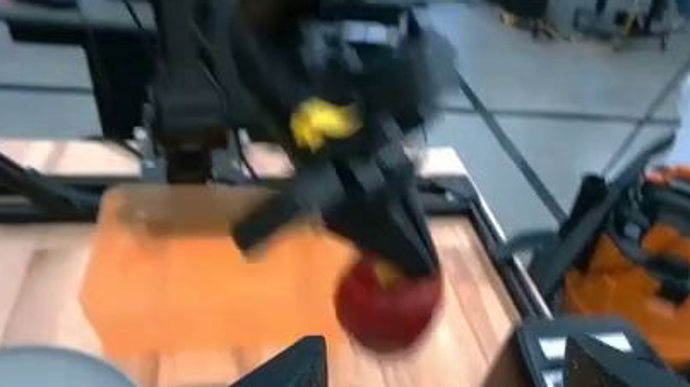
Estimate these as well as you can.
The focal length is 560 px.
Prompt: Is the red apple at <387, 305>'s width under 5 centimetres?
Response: No

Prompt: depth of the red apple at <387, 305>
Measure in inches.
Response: 13.9 inches

